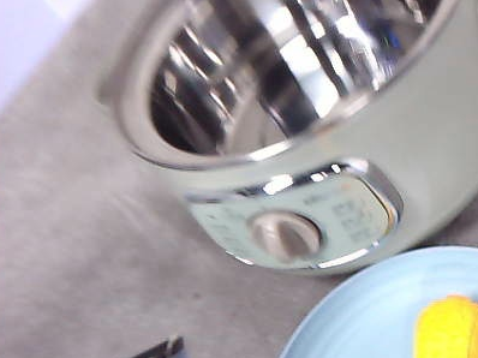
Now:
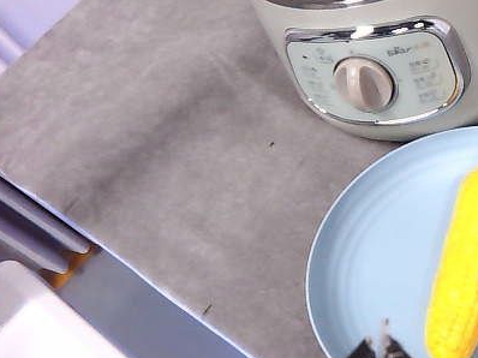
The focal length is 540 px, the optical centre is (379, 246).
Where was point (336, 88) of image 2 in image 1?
[255, 243]
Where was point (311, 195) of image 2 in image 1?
[251, 352]
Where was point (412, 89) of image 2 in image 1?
[341, 231]
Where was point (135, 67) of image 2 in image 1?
[35, 223]
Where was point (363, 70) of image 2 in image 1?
[281, 224]
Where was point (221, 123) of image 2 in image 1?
[137, 277]
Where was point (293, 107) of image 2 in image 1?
[215, 250]
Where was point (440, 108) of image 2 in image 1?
[376, 243]
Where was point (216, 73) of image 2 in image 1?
[125, 219]
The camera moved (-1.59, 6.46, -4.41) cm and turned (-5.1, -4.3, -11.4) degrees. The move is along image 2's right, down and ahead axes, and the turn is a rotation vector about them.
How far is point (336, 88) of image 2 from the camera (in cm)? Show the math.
Same point in image 1: (255, 243)
Lens distortion: small
Without the rotation = (255, 243) rotated by (5.1, 4.3, 11.4) degrees = (304, 175)
Parallax in y = 175 - 88 = 87 px
Pixels from centre = 175 - 246 = -71 px
Depth = (focal length × move down - pixels from centre × move ahead) / parallax = (540 × 6.46 - (-71) × (-4.41)) / 87 = (3488.4 - 313.11) / 87 = 3175.29 / 87 = 36.5 cm
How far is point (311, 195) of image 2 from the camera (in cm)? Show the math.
Same point in image 1: (251, 352)
Lens distortion: small
Without the rotation = (251, 352) rotated by (5.1, 4.3, 11.4) degrees = (281, 279)
Parallax in y = 279 - 195 = 84 px
Pixels from centre = 279 - 246 = 33 px
Depth = (focal length × move down - pixels from centre × move ahead) / parallax = (540 × 6.46 - 33 × (-4.41)) / 84 = (3488.4 - (-145.53)) / 84 = 3633.93 / 84 = 43.3 cm
